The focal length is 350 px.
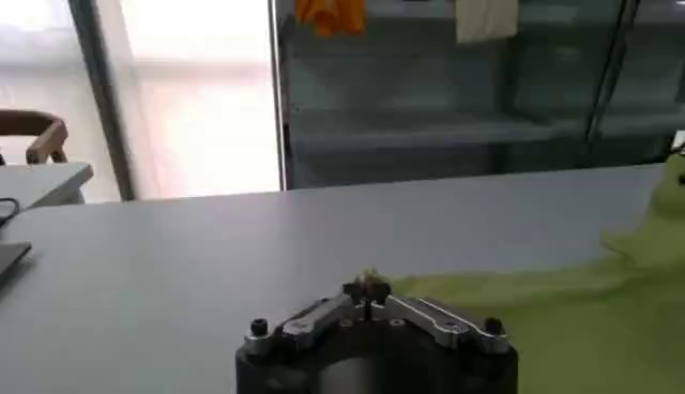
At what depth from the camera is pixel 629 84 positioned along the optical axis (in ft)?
5.226

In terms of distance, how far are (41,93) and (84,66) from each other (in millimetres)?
205

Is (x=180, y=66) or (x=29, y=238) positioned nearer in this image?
(x=29, y=238)

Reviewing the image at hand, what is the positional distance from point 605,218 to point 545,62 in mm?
1023

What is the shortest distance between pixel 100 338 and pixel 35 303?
0.085 metres

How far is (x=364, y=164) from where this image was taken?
144.3 cm

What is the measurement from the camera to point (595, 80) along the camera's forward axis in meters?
1.049

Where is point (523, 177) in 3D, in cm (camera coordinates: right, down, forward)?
(29.0, -3.9, 56.7)

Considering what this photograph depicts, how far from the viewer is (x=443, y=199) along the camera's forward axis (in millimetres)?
485

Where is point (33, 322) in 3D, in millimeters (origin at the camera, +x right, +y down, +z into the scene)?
(-237, 93, 268)

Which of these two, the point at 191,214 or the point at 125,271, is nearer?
the point at 125,271

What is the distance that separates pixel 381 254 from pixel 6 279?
0.344 m

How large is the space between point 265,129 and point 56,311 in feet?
4.356

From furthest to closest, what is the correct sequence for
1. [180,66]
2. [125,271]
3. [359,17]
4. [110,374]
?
[180,66] > [359,17] > [125,271] > [110,374]

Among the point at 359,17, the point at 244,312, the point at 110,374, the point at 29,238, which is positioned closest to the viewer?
the point at 110,374

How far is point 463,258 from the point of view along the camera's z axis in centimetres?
35.2

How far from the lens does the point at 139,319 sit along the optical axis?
0.893 feet

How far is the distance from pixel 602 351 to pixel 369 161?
123.4 centimetres

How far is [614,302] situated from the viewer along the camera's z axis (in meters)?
0.290

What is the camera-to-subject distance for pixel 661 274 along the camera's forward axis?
1.032 feet

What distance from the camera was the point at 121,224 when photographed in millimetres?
414

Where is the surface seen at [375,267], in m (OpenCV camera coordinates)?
(0.030, 0.063, 0.337)

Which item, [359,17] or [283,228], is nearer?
[283,228]
